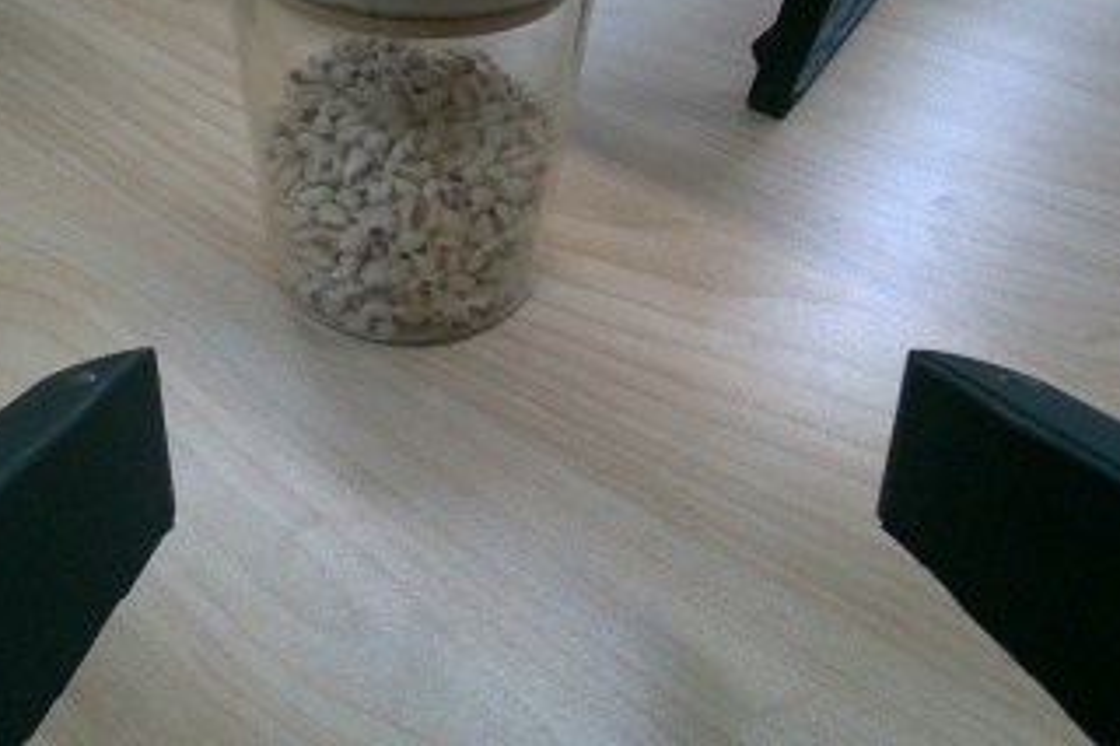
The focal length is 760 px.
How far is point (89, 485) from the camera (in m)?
0.07
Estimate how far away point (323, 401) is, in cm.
16.6
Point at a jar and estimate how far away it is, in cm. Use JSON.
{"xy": [414, 8], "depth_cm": 12.2}
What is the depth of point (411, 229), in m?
0.15
